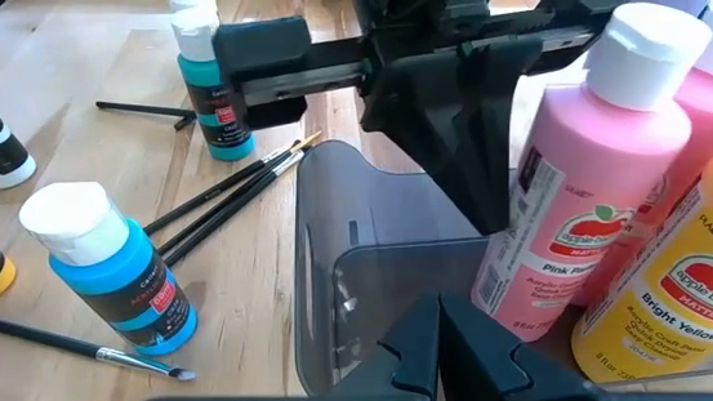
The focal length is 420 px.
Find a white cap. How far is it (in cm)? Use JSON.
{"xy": [72, 218], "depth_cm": 14.7}
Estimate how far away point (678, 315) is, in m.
0.158
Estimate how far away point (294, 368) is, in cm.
21.8
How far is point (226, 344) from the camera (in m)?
0.223
